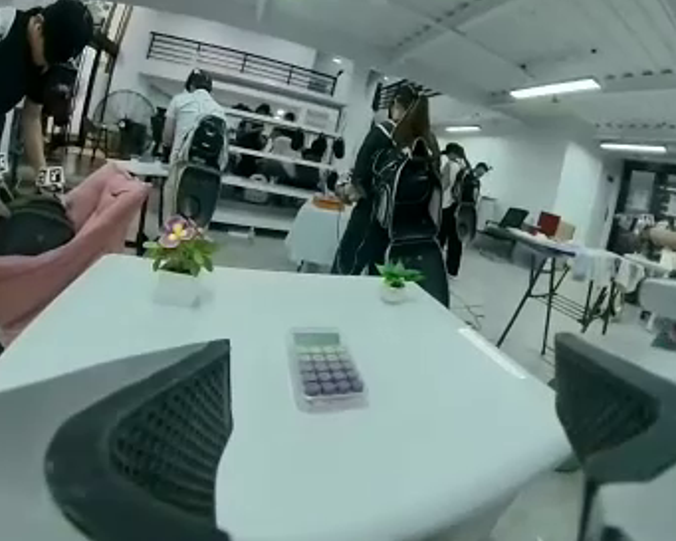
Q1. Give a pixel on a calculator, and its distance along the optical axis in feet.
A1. (326, 367), 1.4 ft

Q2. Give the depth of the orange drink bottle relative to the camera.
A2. no orange drink bottle in view

